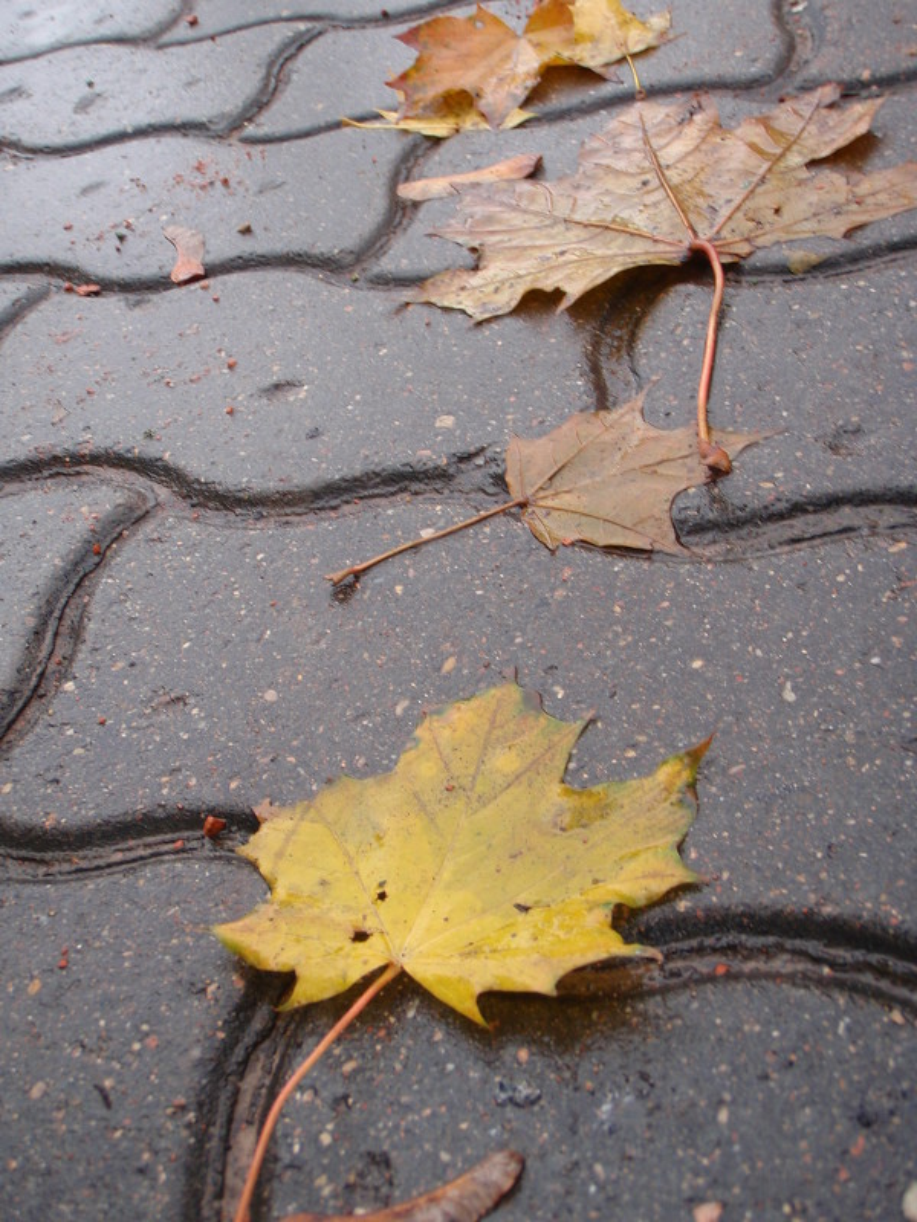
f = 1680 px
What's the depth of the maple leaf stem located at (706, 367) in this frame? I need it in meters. About 0.528 m from the camera.
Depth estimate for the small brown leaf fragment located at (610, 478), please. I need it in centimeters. That's 50.1 cm.
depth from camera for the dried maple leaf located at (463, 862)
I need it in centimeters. Looks like 41.8 cm.
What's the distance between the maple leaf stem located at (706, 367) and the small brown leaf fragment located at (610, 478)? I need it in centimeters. Around 5.6 cm.
